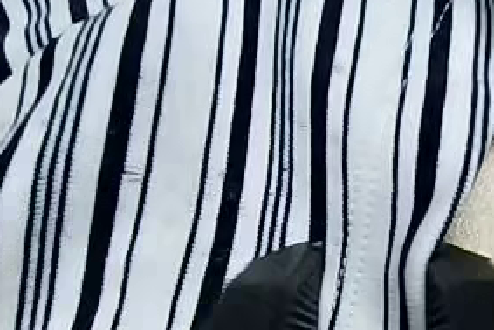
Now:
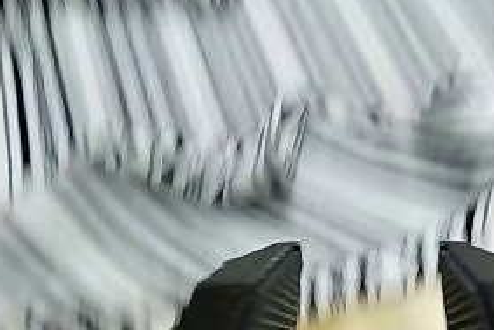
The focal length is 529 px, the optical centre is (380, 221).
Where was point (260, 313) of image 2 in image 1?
on the gripper
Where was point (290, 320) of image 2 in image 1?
on the gripper
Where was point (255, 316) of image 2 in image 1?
on the gripper
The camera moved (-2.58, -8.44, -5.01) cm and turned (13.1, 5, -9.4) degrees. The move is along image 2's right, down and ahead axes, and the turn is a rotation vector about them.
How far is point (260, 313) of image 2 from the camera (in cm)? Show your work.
Match in image 1: it moves with the camera, so can't triangulate
Estimated depth ~ 7.2 cm
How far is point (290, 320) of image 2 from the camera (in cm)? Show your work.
Match in image 1: it moves with the camera, so can't triangulate
Estimated depth ~ 9.1 cm
